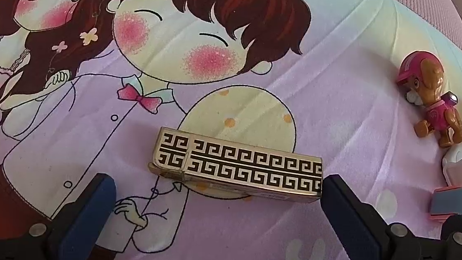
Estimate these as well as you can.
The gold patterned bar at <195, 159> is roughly 2.1 cm across.
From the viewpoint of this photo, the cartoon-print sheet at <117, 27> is 15.2 cm away.
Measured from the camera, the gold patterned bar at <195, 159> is 10.9 cm away.
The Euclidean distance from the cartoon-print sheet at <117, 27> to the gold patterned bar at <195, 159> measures 10.3 cm.
